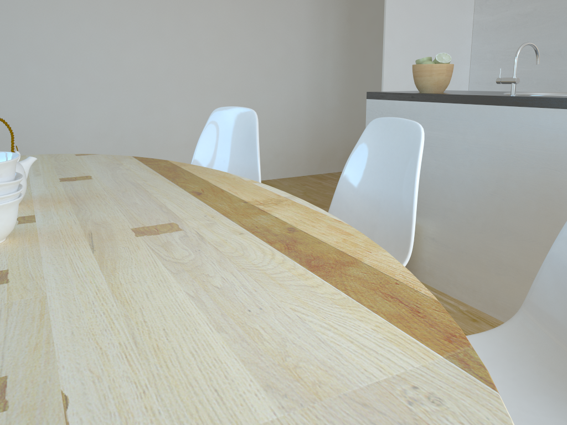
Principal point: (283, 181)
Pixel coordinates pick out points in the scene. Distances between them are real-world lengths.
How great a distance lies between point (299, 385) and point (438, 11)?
4.09m

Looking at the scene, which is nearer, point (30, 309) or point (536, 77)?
point (30, 309)

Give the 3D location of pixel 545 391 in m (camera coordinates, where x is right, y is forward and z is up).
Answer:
(0.49, 0.91, -0.39)

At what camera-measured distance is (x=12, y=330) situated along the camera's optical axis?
0.59 m

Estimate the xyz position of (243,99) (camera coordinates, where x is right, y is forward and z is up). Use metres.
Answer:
(-0.39, 4.80, 0.81)

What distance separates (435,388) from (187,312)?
1.03 feet

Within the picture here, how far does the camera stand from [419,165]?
1408 mm

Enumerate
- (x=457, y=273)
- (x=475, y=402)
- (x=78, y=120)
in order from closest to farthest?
(x=475, y=402)
(x=457, y=273)
(x=78, y=120)

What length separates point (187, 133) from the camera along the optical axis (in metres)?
4.59

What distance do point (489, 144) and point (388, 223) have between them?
828 millimetres

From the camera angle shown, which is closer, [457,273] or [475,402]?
[475,402]

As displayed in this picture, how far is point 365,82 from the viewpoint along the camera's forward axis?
5452mm

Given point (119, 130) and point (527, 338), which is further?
point (119, 130)

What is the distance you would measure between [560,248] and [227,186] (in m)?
0.82

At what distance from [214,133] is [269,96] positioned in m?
2.72

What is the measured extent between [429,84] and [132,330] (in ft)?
7.18

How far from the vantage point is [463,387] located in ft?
1.56

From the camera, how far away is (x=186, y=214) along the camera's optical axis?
1.09m

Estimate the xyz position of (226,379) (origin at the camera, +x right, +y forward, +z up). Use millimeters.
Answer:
(-57, 488, -198)

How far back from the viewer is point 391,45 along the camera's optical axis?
3.86 metres

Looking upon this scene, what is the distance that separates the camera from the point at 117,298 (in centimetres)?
67

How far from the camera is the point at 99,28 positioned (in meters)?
4.08

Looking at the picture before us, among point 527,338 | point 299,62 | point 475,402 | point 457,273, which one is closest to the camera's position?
point 475,402
